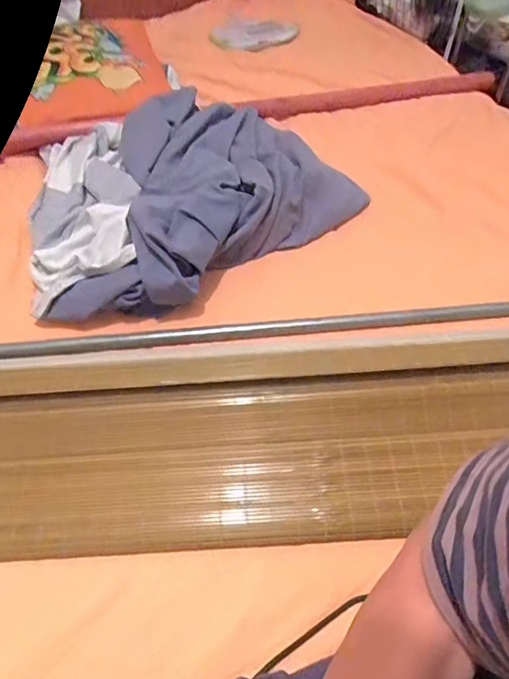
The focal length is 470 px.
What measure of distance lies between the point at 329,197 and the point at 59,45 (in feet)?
2.050

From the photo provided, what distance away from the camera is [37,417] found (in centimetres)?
50.6

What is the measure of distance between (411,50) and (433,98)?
193 millimetres

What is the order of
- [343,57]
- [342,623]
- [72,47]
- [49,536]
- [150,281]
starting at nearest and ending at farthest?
[342,623] → [49,536] → [150,281] → [72,47] → [343,57]

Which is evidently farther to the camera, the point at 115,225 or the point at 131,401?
the point at 115,225

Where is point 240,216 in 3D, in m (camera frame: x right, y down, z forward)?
(-0.020, -0.173, 0.658)

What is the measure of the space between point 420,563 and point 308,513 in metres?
0.180

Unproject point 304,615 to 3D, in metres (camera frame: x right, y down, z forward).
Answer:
(0.045, 0.250, 0.422)

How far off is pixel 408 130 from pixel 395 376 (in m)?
0.664

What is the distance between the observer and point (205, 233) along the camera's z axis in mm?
627

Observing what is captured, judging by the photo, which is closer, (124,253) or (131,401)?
(131,401)

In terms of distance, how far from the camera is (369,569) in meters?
0.434

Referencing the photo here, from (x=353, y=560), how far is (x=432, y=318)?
32.3cm

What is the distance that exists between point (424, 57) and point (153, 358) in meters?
0.932

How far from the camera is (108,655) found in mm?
417

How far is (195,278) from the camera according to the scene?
0.597 m

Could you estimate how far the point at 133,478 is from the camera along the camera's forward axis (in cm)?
47.4

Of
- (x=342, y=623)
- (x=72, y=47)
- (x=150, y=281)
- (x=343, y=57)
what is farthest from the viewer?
(x=343, y=57)

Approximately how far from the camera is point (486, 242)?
0.748 meters

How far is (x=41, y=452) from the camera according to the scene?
19.25 inches

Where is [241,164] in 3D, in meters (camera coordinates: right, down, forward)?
(-0.021, -0.270, 0.720)

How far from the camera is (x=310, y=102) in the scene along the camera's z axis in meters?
0.931

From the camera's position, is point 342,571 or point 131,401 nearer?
point 342,571
